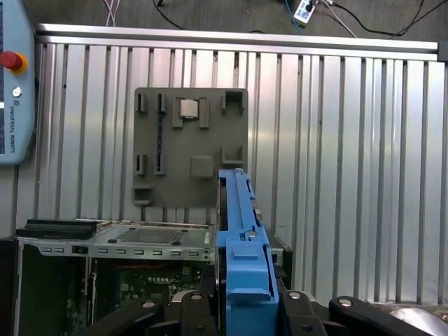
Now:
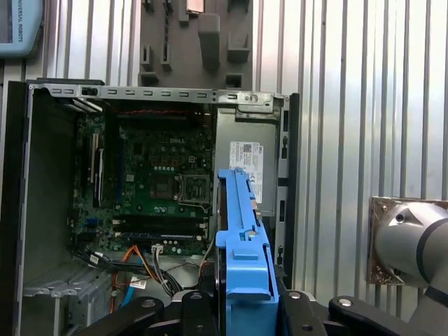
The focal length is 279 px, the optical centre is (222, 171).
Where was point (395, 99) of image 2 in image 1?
[391, 201]
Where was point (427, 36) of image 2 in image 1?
[422, 137]
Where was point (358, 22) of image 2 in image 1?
[354, 123]
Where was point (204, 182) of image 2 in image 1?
hidden
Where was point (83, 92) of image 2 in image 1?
[74, 251]
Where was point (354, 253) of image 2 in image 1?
out of view
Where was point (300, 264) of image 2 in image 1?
out of view
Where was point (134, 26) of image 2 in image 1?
[127, 129]
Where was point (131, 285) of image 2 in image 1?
out of view
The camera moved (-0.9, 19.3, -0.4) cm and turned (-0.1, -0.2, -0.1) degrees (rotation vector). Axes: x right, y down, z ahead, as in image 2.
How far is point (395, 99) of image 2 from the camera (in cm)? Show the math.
Match in image 1: (391, 201)
Lens distortion: small
Corrected for the turn = (391, 201) rotated by (0.1, 0.2, 0.1) degrees = (392, 201)
Disparity in y = 201 - 99 = 102 px
Pixels from centre = 201 - 171 = 30 px
Depth = (focal length · move down - pixels from centre · move ahead) / disparity = (279 · 19.3 - 30 · (-0.4)) / 102 = (5384.7 - (-12)) / 102 = 5396.7 / 102 = 52.9 cm
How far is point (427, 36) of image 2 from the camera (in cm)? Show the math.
Match in image 1: (422, 137)
Lens distortion: small
Corrected for the turn = (422, 137) rotated by (0.1, 0.2, 0.1) degrees = (424, 137)
Disparity in y = 137 - 36 = 101 px
Pixels from centre = 137 - 171 = -34 px
Depth = (focal length · move down - pixels from centre · move ahead) / disparity = (279 · 19.3 - (-34) · (-0.4)) / 101 = (5384.7 - 13.6) / 101 = 5371.1 / 101 = 53.2 cm
